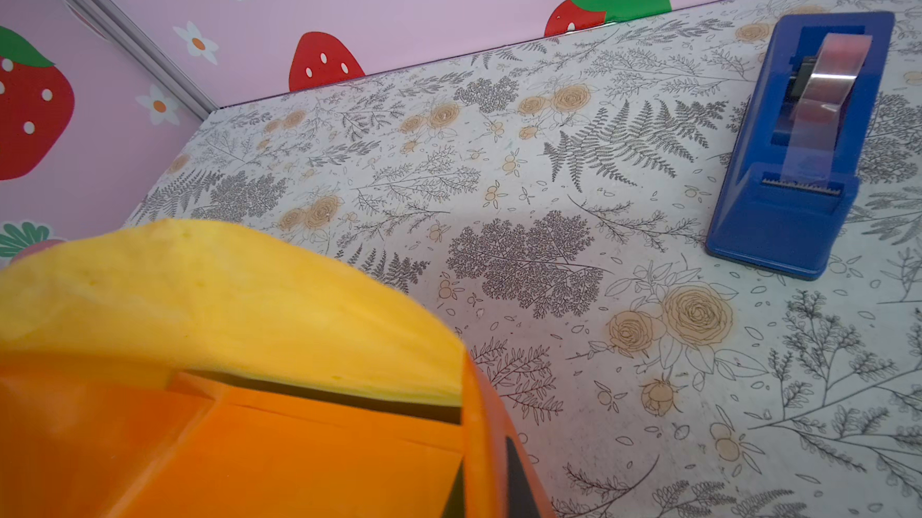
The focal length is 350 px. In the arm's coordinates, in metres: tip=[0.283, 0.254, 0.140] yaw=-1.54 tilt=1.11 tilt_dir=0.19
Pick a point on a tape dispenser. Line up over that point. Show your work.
Tape dispenser: at (793, 160)
Spot straight below the gripper: (559, 492)
Offset right in the image ≈ 0.148 m
Offset up in the image ≈ 0.131 m
Image right, in the arm's axes = (cos(yaw), sin(yaw)) = (cos(-1.54), sin(-1.54)) = (0.031, -1.000)
Image up, in the arm's axes = (-sin(yaw), cos(yaw)) = (1.000, 0.031)
Move = offset right × image right + offset up × image up = 0.148 × (0.031, -1.000) + 0.131 × (1.000, 0.031) = (0.136, -0.144) m
Goal = tip + move = (0.283, 0.254) + (0.136, -0.144) = (0.419, 0.110) m
Length of the move = √(0.136² + (-0.144)²) = 0.198 m
Lined up before the move (within 0.02 m)? 0.198 ≥ 0.02, so no
